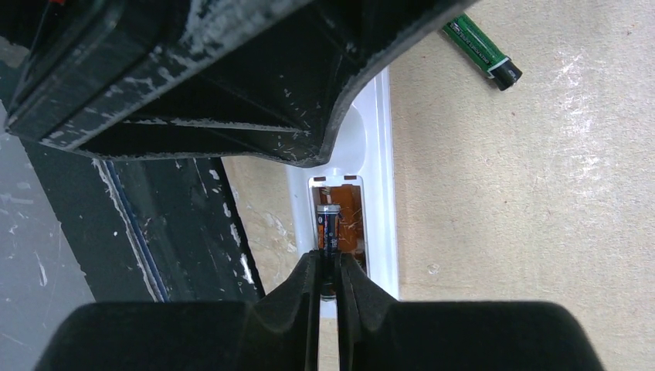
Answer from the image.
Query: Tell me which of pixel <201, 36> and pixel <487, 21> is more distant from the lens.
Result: pixel <487, 21>
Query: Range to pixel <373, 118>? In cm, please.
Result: 13.8 cm
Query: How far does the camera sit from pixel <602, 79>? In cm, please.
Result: 13.4 cm
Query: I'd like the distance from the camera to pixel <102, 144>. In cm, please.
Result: 7.1 cm
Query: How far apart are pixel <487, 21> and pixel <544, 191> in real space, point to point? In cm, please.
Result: 7.8 cm
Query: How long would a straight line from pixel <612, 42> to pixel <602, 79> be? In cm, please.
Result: 1.3 cm
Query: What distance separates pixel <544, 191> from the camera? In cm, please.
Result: 15.0 cm
